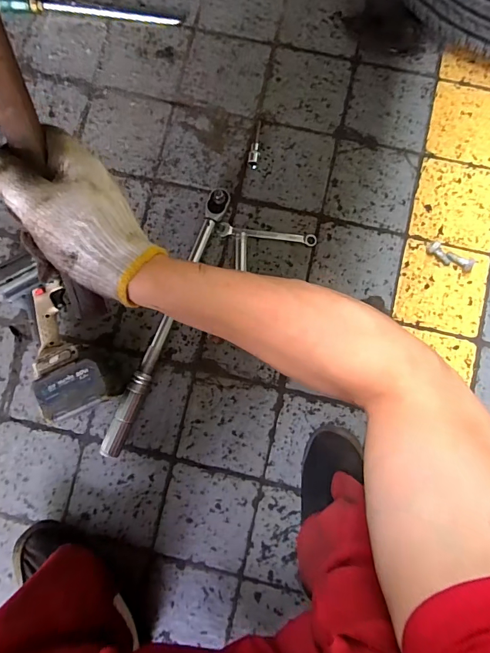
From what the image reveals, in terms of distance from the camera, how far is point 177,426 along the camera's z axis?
26.28 inches

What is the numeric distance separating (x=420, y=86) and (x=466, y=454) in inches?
28.76

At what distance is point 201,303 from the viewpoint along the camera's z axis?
0.315 meters

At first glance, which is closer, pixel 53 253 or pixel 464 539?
pixel 464 539

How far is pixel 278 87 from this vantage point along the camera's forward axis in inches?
28.56

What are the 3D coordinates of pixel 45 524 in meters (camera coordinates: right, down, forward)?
(-0.324, 0.322, 0.636)

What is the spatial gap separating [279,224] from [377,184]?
0.190 m

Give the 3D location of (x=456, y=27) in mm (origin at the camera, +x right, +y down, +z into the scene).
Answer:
(363, -513, 672)

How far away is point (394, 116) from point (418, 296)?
33.4 cm

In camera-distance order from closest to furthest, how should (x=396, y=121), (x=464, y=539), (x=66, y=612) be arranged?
(x=464, y=539) → (x=66, y=612) → (x=396, y=121)

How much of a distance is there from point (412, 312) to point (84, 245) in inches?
22.47

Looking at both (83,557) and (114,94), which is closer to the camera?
(83,557)

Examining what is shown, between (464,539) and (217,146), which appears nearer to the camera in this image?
(464,539)

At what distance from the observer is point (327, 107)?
0.718 metres

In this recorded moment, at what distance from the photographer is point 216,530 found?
0.647 metres

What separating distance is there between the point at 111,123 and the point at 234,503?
712 mm

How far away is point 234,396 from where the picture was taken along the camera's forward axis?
0.667 meters

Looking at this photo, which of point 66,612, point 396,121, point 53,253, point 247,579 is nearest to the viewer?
point 53,253

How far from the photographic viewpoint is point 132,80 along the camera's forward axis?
0.732m

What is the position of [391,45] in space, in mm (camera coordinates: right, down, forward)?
(270, -518, 723)

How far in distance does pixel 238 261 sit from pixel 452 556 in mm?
548

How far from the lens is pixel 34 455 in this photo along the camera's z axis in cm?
66.5

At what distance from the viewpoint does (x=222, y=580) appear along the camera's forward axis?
2.101ft
